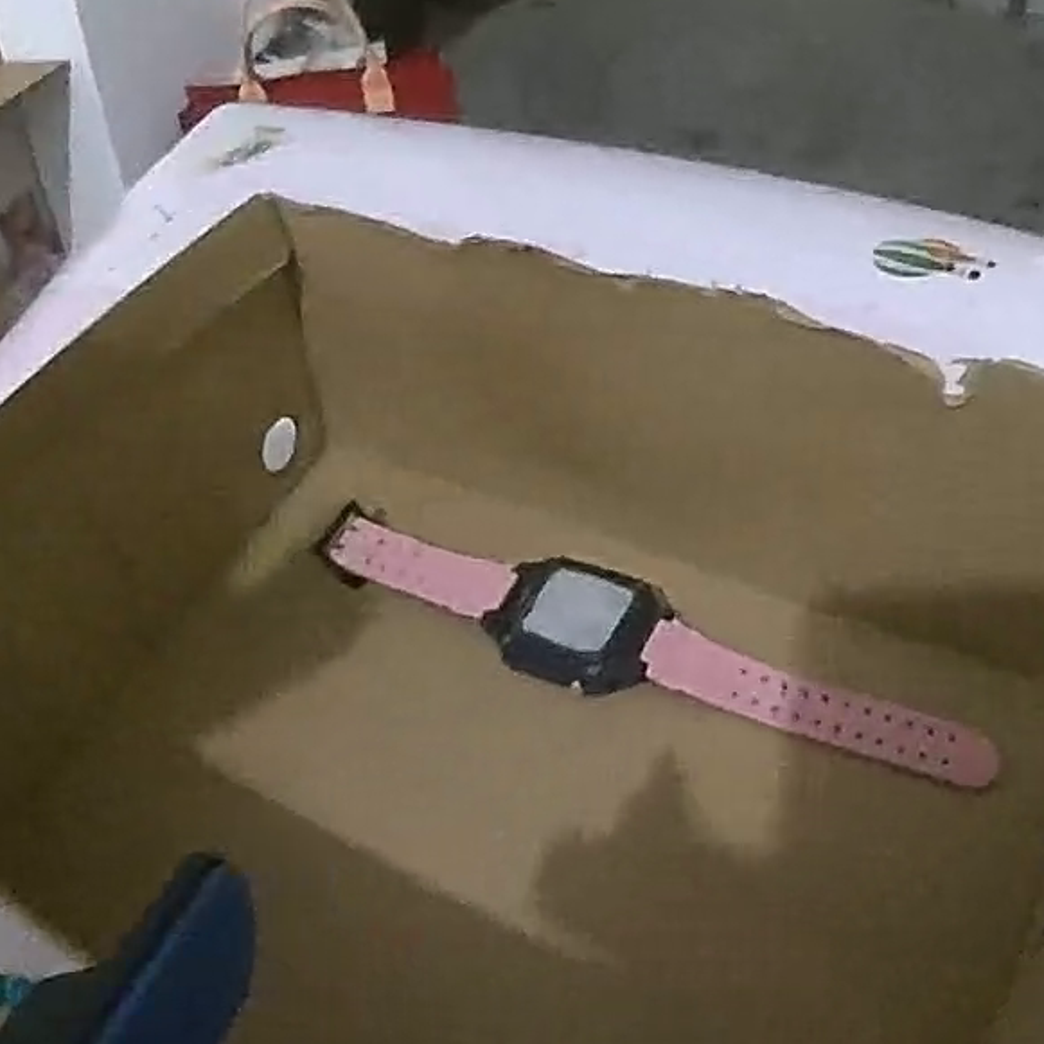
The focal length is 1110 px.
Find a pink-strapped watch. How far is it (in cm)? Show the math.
Position in the image: (586, 629)
Edge pixels: (320, 545), (998, 757)
Size in pixels = sqrt((998 - 320)^2 + (757 - 545)^2) = 710 px
Real size: about 23.3 cm
Distance = focal length * real size / size in pixels = 1110 * 23.3 / 710 = 36.4 cm
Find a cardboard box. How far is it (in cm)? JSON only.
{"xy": [737, 1010], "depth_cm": 27.6}
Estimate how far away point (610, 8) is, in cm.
201.0
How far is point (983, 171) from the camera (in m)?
1.56
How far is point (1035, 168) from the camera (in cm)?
157.9
